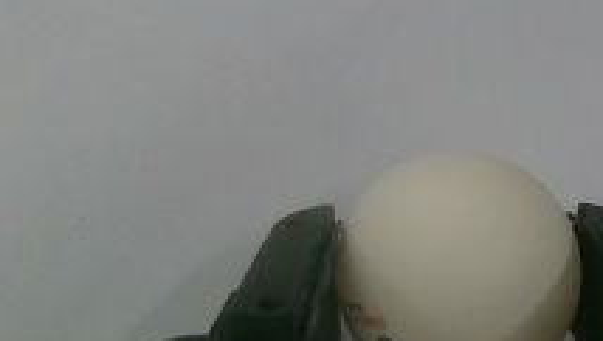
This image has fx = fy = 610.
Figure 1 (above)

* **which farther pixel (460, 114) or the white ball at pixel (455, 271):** Pixel (460, 114).
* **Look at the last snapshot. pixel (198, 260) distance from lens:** 12.6 cm.
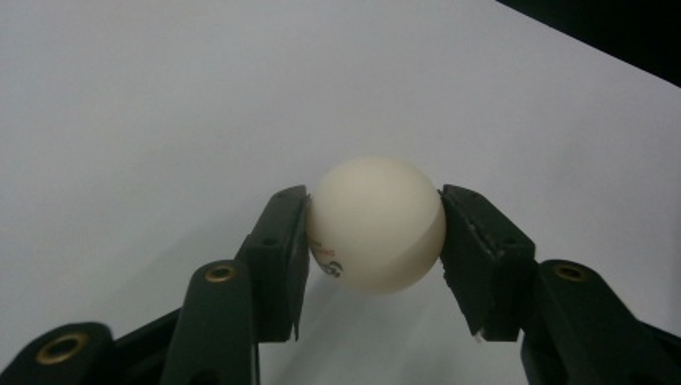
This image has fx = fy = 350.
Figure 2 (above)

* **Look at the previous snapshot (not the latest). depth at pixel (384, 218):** 7.9 cm.
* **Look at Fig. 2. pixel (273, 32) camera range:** 23.3 cm.
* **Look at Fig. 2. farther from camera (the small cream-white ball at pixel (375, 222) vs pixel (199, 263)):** Pixel (199, 263).
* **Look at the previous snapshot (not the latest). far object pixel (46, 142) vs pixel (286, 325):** Pixel (46, 142).
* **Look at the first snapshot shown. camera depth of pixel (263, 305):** 7.2 cm.
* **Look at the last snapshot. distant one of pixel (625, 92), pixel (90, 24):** Pixel (625, 92).
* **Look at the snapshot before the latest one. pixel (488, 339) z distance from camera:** 7.3 cm.
